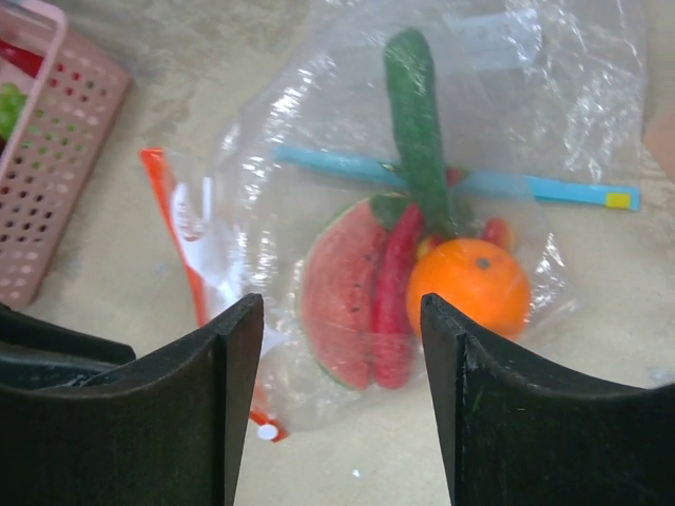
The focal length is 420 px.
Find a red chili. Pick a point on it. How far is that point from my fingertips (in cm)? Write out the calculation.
Where the fingertips would meet: at (341, 302), depth: about 15.0 cm
Red chili: at (392, 332), depth: about 29.2 cm
Forward = object depth - fingertip depth = 29.2 - 15.0 = 14.2 cm
Right of the fingertips: about 3.5 cm
Down from the fingertips: about 3.6 cm
Total distance = sqrt(forward^2 + right^2 + down^2) = sqrt(14.2^2 + 3.5^2 + 3.6^2) = 15.1 cm
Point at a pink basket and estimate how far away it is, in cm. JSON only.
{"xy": [78, 89], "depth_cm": 37.4}
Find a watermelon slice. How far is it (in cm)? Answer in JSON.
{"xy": [343, 258], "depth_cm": 31.3}
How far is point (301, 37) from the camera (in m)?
0.37
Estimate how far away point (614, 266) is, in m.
0.28
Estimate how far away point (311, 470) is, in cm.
32.9
